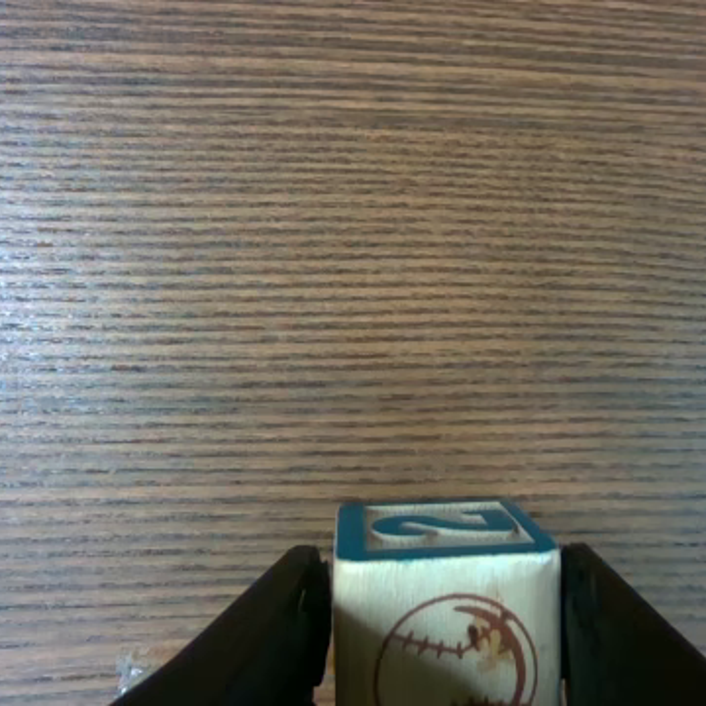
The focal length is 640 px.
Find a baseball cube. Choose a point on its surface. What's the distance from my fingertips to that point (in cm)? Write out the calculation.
Where the fingertips would meet: at (440, 580), depth ≈ 9.5 cm
Baseball cube: at (448, 565), depth ≈ 7.9 cm
Forward = object depth - fingertip depth = 7.9 - 9.5 = -1.6 cm
Right of the fingertips ≈ 0.1 cm
Down from the fingertips ≈ -0.8 cm
Total distance = sqrt(forward^2 + right^2 + down^2) = sqrt((-1.6)^2 + 0.1^2 + (-0.8)^2) = 1.8 cm
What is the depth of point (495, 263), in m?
0.111
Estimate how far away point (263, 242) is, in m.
0.105
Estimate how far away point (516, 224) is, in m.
0.111
